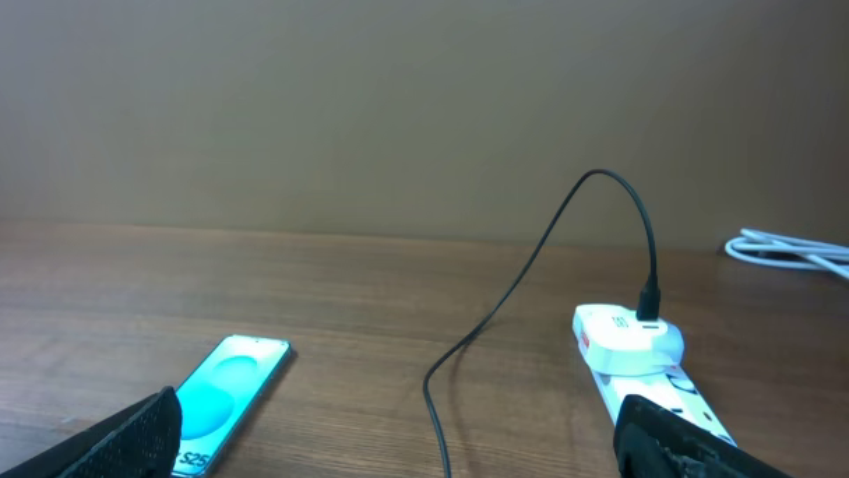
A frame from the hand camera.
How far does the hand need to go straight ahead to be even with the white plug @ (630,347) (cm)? around 20.1 cm
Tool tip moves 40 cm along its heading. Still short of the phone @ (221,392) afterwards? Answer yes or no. no
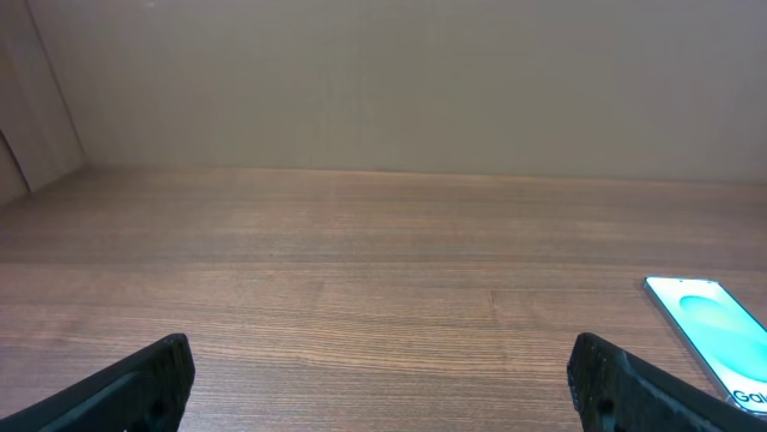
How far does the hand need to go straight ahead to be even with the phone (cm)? around 17.6 cm
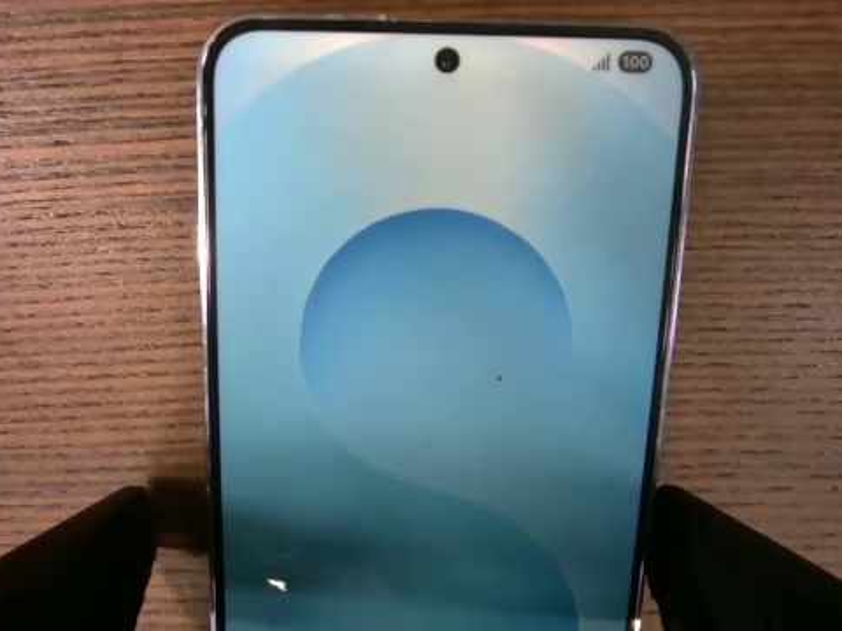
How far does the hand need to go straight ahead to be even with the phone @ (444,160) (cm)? around 1.3 cm
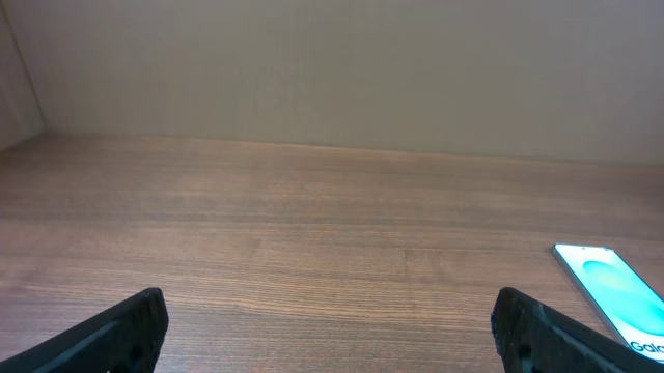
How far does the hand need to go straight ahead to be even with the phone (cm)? around 16.7 cm
